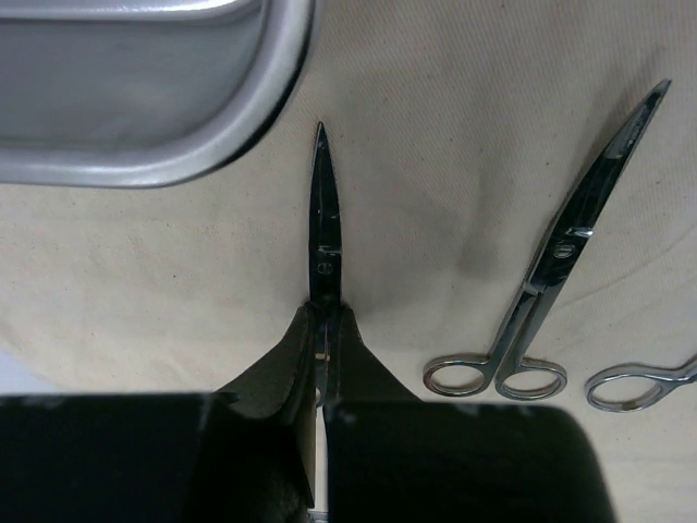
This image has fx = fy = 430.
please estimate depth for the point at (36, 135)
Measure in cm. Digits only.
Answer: 6.2
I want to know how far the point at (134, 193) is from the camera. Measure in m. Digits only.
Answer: 0.116
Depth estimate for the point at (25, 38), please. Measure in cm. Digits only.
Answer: 8.5
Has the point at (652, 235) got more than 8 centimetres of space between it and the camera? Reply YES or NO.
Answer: YES.
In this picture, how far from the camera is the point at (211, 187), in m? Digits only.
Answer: 0.112
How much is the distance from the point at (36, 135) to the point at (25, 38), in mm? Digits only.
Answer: 40
